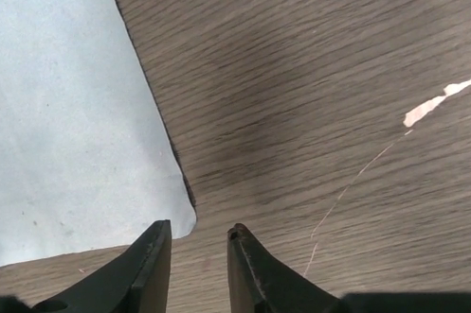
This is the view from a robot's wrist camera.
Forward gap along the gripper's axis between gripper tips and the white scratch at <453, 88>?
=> 0.8 inches.
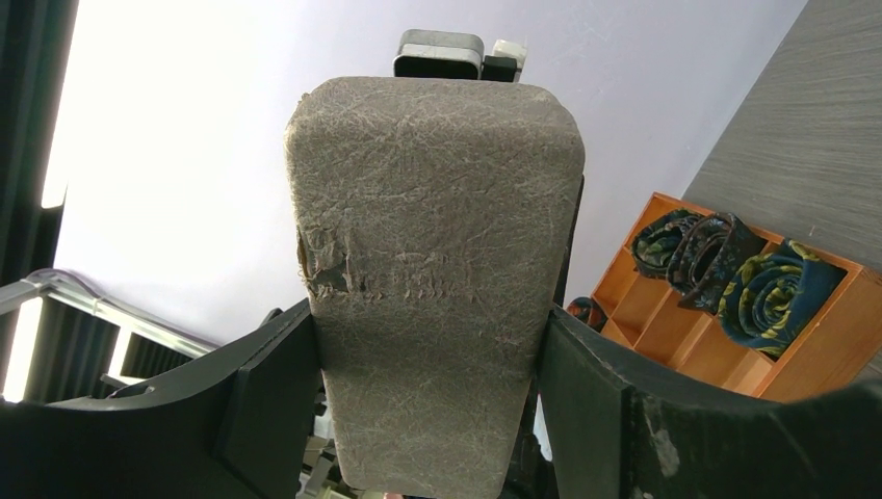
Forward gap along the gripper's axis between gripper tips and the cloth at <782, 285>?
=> 5.1 inches.
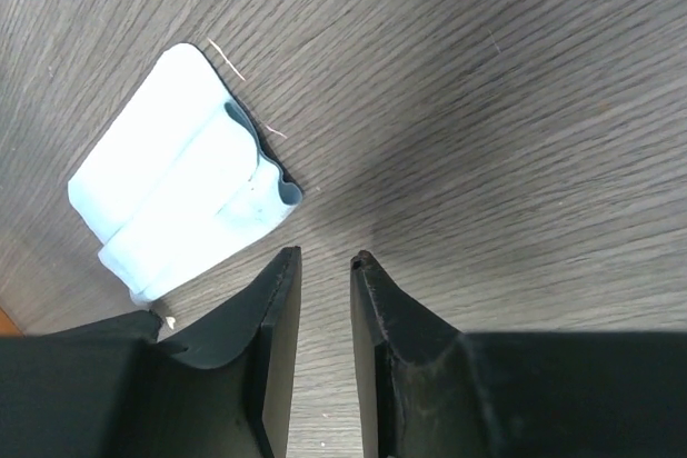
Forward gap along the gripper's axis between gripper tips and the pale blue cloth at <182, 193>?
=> 1.6 inches.
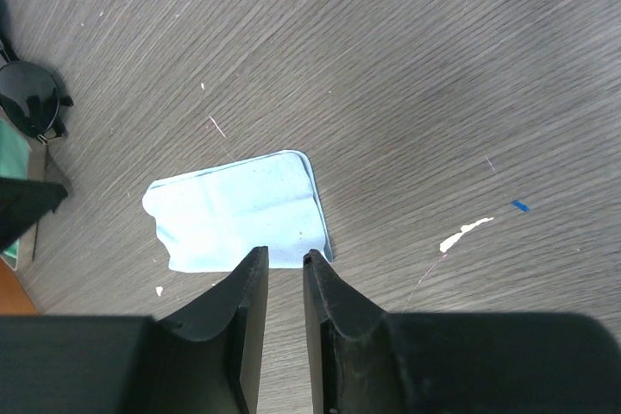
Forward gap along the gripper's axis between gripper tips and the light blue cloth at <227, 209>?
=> 2.9 inches.
